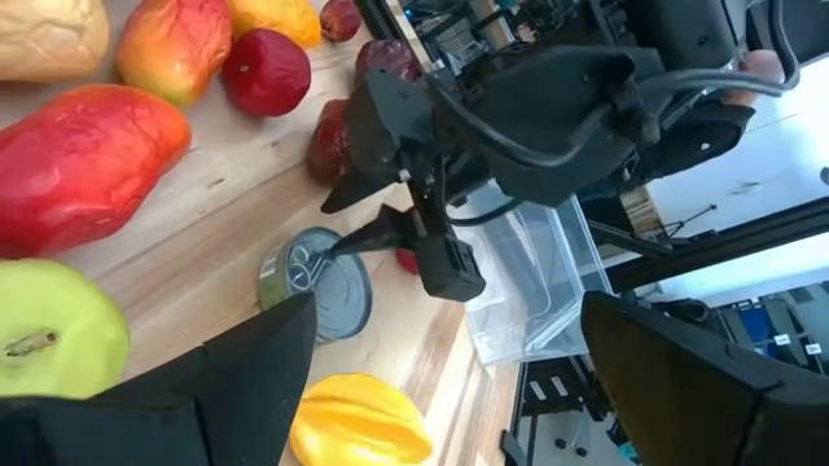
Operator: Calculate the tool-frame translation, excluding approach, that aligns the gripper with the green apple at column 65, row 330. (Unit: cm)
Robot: left 13.1 / down 2.3
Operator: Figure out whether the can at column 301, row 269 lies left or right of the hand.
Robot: left
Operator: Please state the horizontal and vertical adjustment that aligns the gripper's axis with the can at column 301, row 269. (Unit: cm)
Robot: left 8.8 / down 6.1
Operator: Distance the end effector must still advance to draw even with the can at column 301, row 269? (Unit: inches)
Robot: 6.3
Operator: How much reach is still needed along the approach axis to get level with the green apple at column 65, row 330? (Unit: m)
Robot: 0.026
